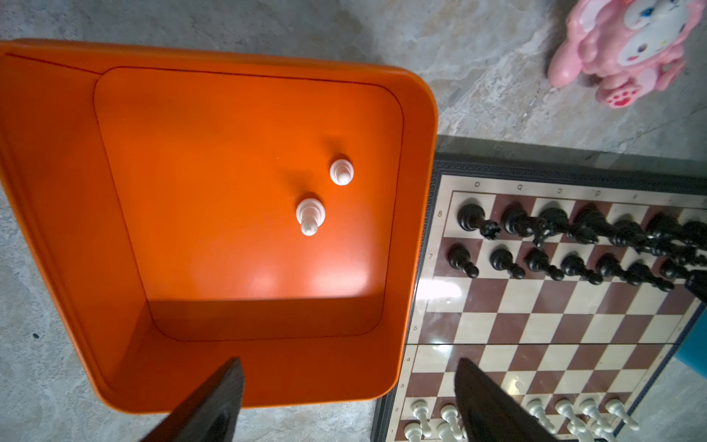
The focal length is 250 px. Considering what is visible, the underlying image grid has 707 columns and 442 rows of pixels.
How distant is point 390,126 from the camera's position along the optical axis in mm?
160

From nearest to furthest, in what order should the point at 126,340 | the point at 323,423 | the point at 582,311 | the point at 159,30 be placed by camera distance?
the point at 159,30 → the point at 126,340 → the point at 582,311 → the point at 323,423

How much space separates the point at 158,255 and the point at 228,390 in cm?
13.7

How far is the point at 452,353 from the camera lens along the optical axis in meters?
0.218

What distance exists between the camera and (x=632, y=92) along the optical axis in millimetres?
140

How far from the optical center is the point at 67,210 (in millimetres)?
126

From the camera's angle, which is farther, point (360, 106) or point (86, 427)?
point (86, 427)

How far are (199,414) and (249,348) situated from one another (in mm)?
145

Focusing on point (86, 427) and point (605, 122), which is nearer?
point (605, 122)

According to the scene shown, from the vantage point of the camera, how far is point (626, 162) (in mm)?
187

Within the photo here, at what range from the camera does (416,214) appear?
0.130 metres

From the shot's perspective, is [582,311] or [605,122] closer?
[605,122]

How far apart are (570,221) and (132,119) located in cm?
29.8

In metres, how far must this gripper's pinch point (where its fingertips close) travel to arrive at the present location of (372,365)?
0.104

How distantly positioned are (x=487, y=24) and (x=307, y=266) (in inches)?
7.34

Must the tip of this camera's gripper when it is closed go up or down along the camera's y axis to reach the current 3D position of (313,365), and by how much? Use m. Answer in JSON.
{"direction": "down", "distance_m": 0.047}

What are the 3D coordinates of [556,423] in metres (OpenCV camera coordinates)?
(0.227, 0.200, 0.269)

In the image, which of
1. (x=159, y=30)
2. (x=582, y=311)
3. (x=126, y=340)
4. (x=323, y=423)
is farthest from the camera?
(x=323, y=423)

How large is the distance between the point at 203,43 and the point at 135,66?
0.126ft

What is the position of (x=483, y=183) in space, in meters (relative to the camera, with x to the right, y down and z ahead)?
(0.090, -0.027, 0.166)

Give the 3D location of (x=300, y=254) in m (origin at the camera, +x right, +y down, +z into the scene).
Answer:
(-0.036, 0.019, 0.185)

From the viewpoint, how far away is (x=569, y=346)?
0.748 ft

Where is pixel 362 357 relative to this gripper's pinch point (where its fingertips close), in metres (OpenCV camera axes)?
(0.012, 0.045, 0.101)

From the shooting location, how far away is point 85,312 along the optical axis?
0.445 feet

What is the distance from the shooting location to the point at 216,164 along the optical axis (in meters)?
0.158

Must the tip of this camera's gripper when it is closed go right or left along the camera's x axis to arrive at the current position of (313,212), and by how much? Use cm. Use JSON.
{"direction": "left", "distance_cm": 2.2}

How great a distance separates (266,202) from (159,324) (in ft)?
0.425
